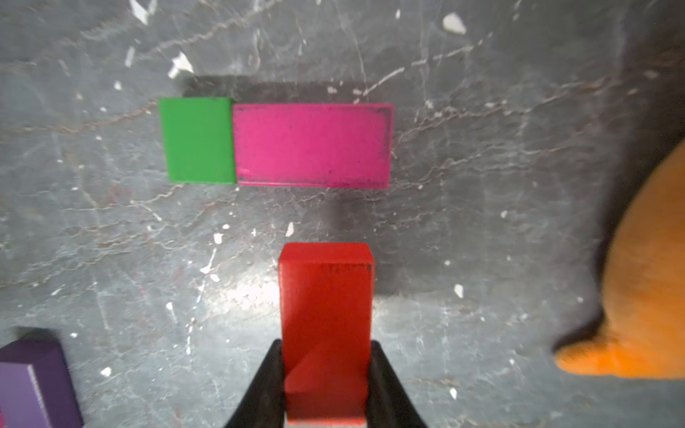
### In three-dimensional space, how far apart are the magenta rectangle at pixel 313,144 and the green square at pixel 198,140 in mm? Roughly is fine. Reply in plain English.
The 3D distance between the magenta rectangle at pixel 313,144 and the green square at pixel 198,140 comes to 45 mm.

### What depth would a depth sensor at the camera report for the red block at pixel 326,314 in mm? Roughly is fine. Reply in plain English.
In camera coordinates, the red block at pixel 326,314 has a depth of 74 mm.

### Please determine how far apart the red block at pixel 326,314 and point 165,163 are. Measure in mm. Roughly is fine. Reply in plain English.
A straight line from the red block at pixel 326,314 to point 165,163 would be 100 mm long.

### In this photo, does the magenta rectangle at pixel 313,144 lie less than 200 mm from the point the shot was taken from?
yes

